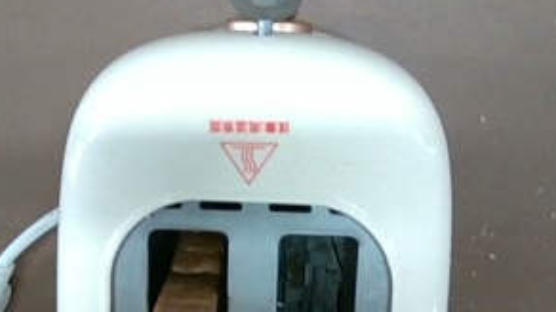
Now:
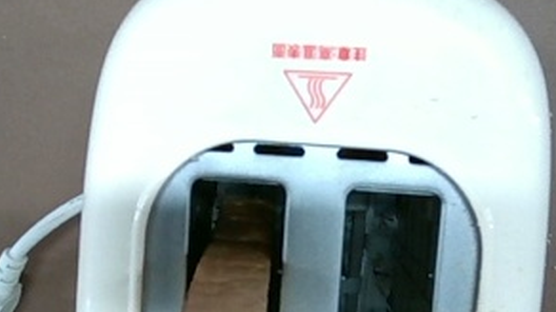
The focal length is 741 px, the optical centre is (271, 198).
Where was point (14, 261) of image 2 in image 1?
[2, 269]
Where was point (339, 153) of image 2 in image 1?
[271, 206]
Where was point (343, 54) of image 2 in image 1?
[269, 127]
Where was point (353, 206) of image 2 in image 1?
[288, 242]
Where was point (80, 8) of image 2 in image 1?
[50, 33]
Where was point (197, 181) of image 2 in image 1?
[153, 231]
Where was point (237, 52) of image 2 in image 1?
[180, 128]
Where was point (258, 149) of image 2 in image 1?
[202, 205]
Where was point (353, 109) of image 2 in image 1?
[279, 172]
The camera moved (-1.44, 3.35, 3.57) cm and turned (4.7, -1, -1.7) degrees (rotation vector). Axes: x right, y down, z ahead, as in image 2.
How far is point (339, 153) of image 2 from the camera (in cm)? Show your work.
In image 1: (271, 206)
Lens distortion: small
With the camera's turn undone = (271, 206) rotated by (-4.7, 1, 1.7) degrees = (283, 267)
Disparity in y = 267 - 153 = 114 px
Pixels from centre = 267 - 198 = 69 px
Depth = (focal length × move down - pixels from centre × move ahead) / disparity = (741 × 3.35 - 69 × 3.57) / 114 = (2482.35 - 246.33) / 114 = 2236.02 / 114 = 19.6 cm
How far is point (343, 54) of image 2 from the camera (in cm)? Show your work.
In image 1: (269, 127)
Lens distortion: small
With the camera's turn undone = (269, 127) rotated by (-4.7, 1, 1.7) degrees = (283, 188)
Disparity in y = 188 - 54 = 134 px
Pixels from centre = 188 - 198 = -10 px
Depth = (focal length × move down - pixels from centre × move ahead) / disparity = (741 × 3.35 - (-10) × 3.57) / 134 = (2482.35 - (-35.7)) / 134 = 2518.05 / 134 = 18.8 cm
